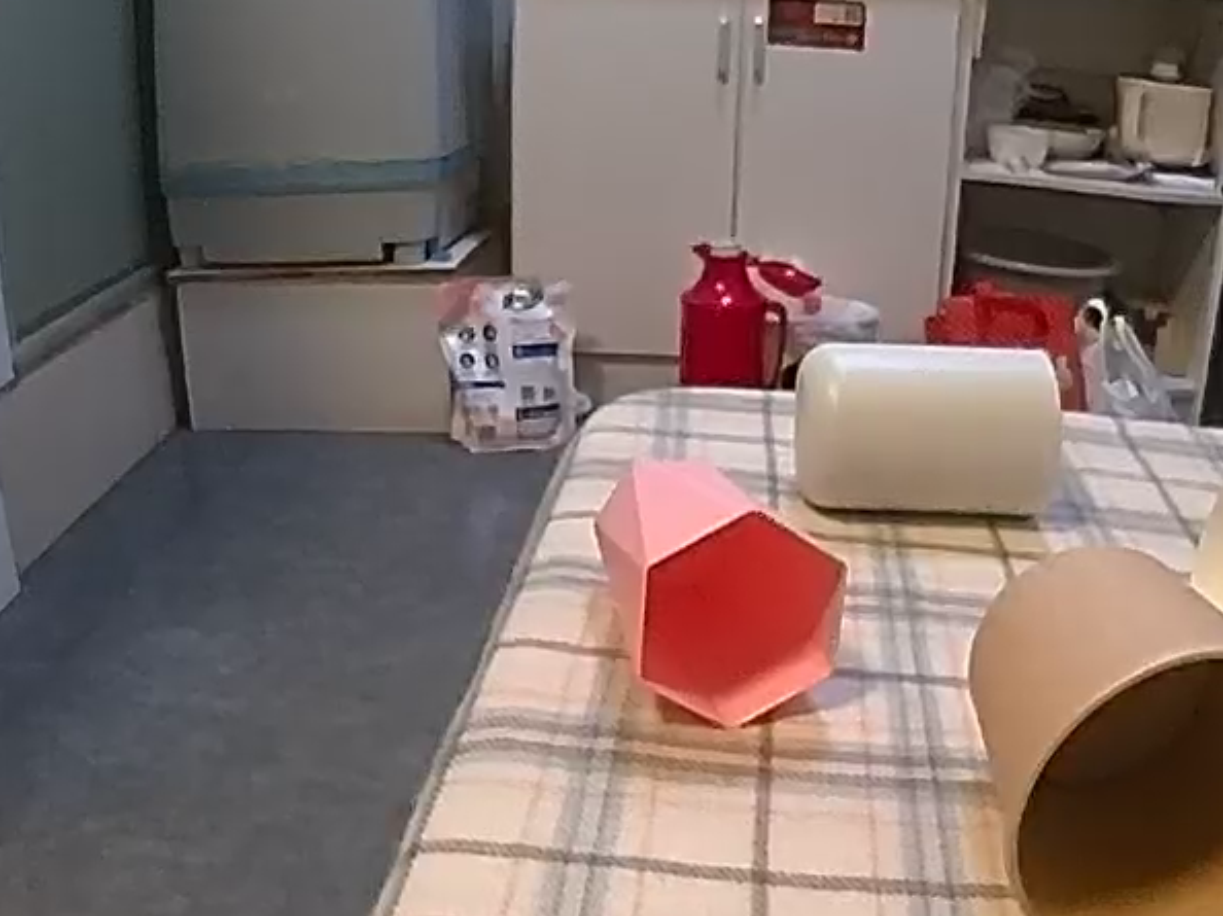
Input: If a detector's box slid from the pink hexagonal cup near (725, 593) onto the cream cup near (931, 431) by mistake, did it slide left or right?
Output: right
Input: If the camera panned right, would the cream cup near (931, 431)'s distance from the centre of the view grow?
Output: no
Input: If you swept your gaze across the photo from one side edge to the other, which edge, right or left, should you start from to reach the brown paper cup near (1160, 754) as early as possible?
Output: right
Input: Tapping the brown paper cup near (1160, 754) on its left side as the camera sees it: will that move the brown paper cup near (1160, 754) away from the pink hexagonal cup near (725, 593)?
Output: yes
